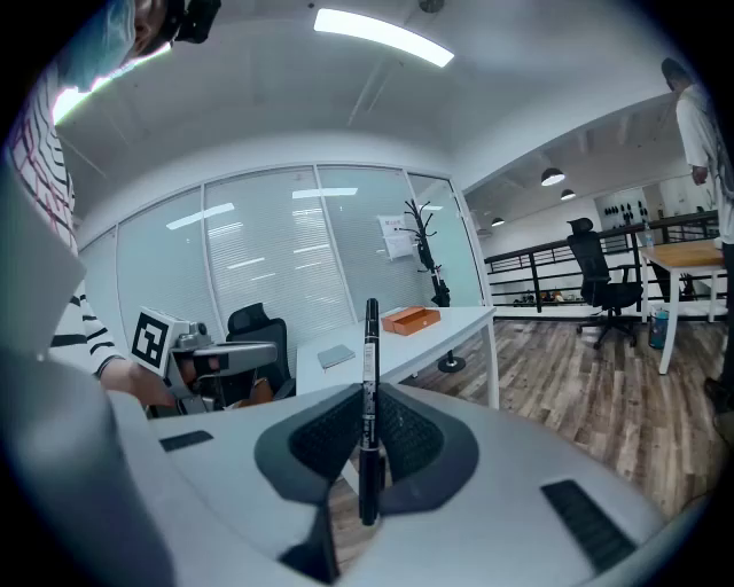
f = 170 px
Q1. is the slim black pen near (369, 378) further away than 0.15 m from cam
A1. no

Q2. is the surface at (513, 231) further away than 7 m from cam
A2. no

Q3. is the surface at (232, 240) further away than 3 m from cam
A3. no

